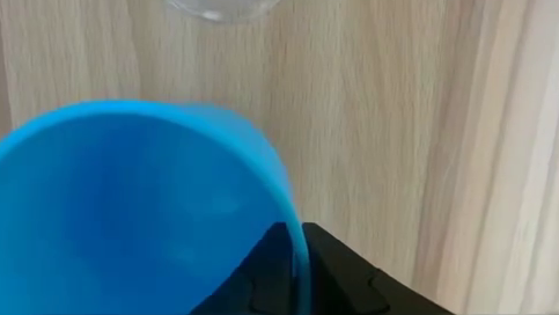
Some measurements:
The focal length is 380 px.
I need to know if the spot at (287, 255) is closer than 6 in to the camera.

Yes

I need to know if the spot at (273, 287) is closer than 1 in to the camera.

No

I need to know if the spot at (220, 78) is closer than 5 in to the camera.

No

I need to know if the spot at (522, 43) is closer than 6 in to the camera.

No

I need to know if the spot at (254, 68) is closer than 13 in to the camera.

Yes

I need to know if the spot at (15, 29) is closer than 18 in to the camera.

Yes

